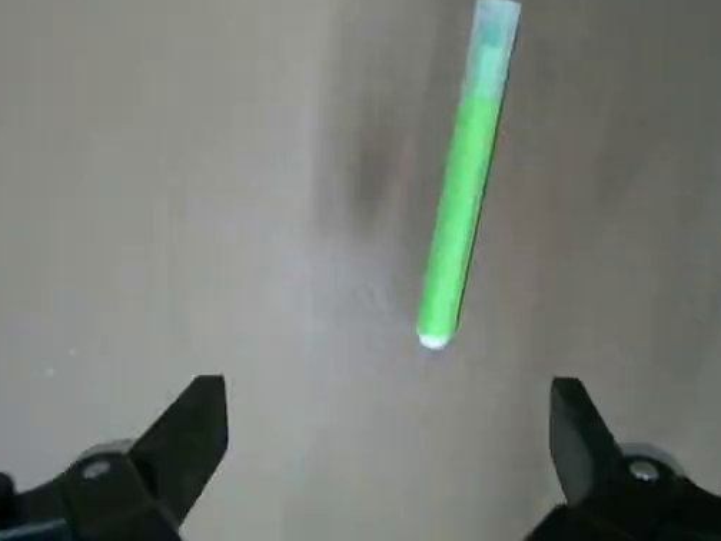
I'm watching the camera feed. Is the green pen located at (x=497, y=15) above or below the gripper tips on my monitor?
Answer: above
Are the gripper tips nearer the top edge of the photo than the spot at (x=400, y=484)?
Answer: yes
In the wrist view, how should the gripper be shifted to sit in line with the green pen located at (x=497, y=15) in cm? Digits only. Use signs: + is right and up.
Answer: +3.3, +11.1
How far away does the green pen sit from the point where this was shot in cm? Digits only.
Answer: 19.1
